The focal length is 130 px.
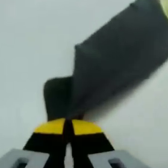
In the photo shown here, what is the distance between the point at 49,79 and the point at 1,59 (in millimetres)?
116

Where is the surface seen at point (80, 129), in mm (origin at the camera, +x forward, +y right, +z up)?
(96, -2, -36)

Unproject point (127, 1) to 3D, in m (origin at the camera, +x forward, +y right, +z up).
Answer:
(0.258, 0.118, 0.198)

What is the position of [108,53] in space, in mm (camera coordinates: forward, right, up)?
(180, 36, 43)

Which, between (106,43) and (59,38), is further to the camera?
(59,38)

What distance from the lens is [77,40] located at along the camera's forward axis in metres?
0.207

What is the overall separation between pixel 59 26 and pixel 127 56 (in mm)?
142

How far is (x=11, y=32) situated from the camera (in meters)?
0.243

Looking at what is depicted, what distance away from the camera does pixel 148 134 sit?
13.3cm

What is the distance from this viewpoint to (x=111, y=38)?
0.646 ft

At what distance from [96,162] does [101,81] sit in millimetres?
111

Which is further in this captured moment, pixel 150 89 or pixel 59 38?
pixel 59 38

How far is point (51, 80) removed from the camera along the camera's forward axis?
0.570ft

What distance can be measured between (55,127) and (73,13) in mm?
240

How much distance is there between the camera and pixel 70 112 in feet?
0.466

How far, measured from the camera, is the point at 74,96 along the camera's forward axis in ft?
0.501

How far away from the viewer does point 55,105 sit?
0.497 feet

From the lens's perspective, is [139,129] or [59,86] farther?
[59,86]

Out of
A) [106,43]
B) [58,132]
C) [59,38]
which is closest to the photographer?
[58,132]

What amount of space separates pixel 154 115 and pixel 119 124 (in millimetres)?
48

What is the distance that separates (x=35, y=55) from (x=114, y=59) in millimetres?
127

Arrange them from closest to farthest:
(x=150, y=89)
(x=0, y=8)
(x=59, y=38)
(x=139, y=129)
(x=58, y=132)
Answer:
1. (x=58, y=132)
2. (x=139, y=129)
3. (x=150, y=89)
4. (x=59, y=38)
5. (x=0, y=8)

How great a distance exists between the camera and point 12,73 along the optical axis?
0.189m
